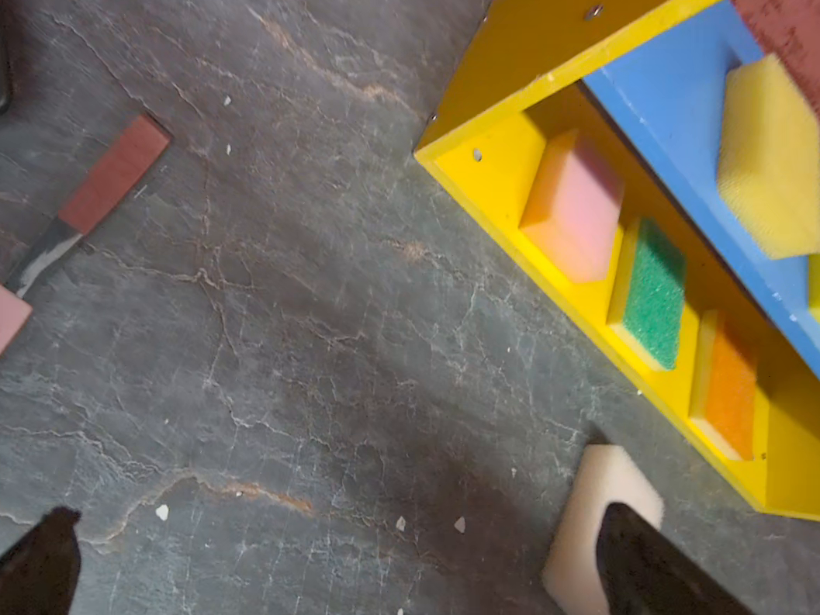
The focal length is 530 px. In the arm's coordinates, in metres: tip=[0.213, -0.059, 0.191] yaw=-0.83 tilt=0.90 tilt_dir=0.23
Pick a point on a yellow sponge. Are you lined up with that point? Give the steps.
Yellow sponge: at (770, 184)
Going straight down, the gripper lands at: (121, 458)
Error right in the image ≈ 0.299 m
Error up in the image ≈ 0.132 m
Image right, in the arm's axes = (cos(yaw), sin(yaw)) = (cos(-0.83), sin(-0.83)) = (0.675, -0.738)
Image up, in the arm's axes = (-sin(yaw), cos(yaw)) = (0.738, 0.675)
Move = error right * image right + error up * image up = 0.299 * (0.675, -0.738) + 0.132 * (0.738, 0.675) = (0.299, -0.132) m
New position = tip + move = (0.213, -0.059) + (0.299, -0.132) = (0.512, -0.191) m
Distance to move = sqrt(0.299^2 + (-0.132)^2) = 0.327 m
Lined up (within 0.02 m)? 0.327 >= 0.02, so no
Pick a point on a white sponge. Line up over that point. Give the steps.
White sponge: at (610, 478)
Going straight down, the gripper lands at: (121, 458)
Error right in the image ≈ 0.337 m
Error up in the image ≈ -0.029 m
Image right, in the arm's axes = (cos(yaw), sin(yaw)) = (cos(-0.83), sin(-0.83)) = (0.675, -0.738)
Image up, in the arm's axes = (-sin(yaw), cos(yaw)) = (0.738, 0.675)
Move = error right * image right + error up * image up = 0.337 * (0.675, -0.738) + (-0.029) * (0.738, 0.675) = (0.206, -0.268) m
New position = tip + move = (0.213, -0.059) + (0.206, -0.268) = (0.419, -0.327) m
Distance to move = sqrt(0.206^2 + (-0.268)^2) = 0.338 m
Already lined up (within 0.02 m)? 0.338 >= 0.02, so no
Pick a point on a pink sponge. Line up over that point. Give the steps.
Pink sponge: at (569, 223)
Going straight down, the gripper lands at: (121, 458)
Error right in the image ≈ 0.299 m
Error up in the image ≈ 0.144 m
Image right, in the arm's axes = (cos(yaw), sin(yaw)) = (cos(-0.83), sin(-0.83)) = (0.675, -0.738)
Image up, in the arm's axes = (-sin(yaw), cos(yaw)) = (0.738, 0.675)
Move = error right * image right + error up * image up = 0.299 * (0.675, -0.738) + 0.144 * (0.738, 0.675) = (0.308, -0.123) m
New position = tip + move = (0.213, -0.059) + (0.308, -0.123) = (0.521, -0.182) m
Distance to move = sqrt(0.308^2 + (-0.123)^2) = 0.332 m
Already lined up (within 0.02 m)? 0.332 >= 0.02, so no
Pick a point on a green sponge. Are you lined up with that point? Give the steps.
Green sponge: at (646, 307)
Going straight down, the gripper lands at: (121, 458)
Error right in the image ≈ 0.409 m
Error up in the image ≈ 0.095 m
Image right, in the arm's axes = (cos(yaw), sin(yaw)) = (cos(-0.83), sin(-0.83)) = (0.675, -0.738)
Image up, in the arm's axes = (-sin(yaw), cos(yaw)) = (0.738, 0.675)
Move = error right * image right + error up * image up = 0.409 * (0.675, -0.738) + 0.095 * (0.738, 0.675) = (0.346, -0.238) m
New position = tip + move = (0.213, -0.059) + (0.346, -0.238) = (0.559, -0.297) m
Distance to move = sqrt(0.346^2 + (-0.238)^2) = 0.420 m
Lined up (within 0.02 m)? 0.420 >= 0.02, so no
